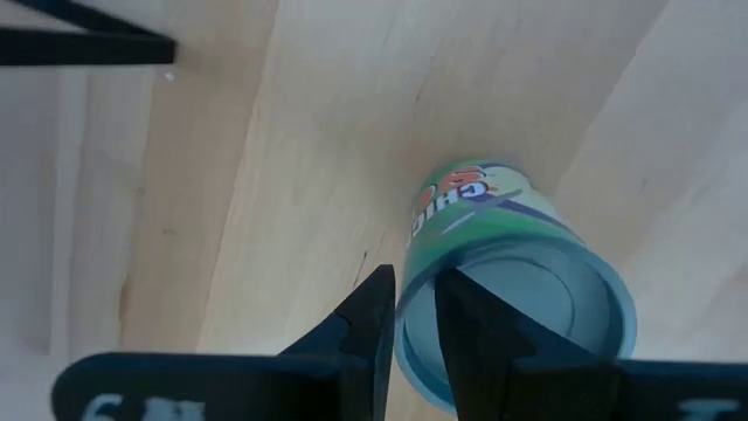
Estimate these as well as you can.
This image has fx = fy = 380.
<question>teleop check: sideways distance from claw to the green can at pixel [504, 281]?
(1) left 28 mm (2) right 28 mm</question>
<answer>2</answer>
